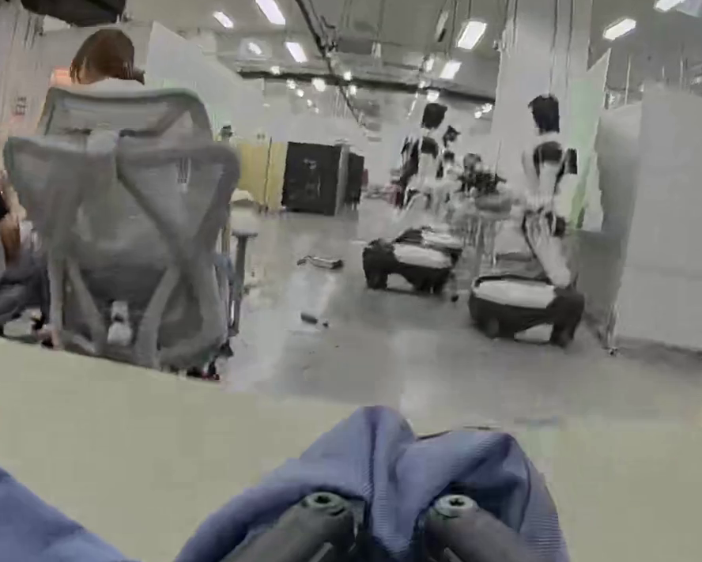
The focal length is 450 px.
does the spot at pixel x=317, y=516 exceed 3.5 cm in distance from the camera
Yes.

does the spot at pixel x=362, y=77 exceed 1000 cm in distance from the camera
No.

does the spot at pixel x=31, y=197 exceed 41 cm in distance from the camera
Yes.

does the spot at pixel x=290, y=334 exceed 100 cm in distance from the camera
Yes.

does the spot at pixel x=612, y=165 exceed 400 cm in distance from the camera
No.

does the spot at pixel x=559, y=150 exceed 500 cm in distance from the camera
No.

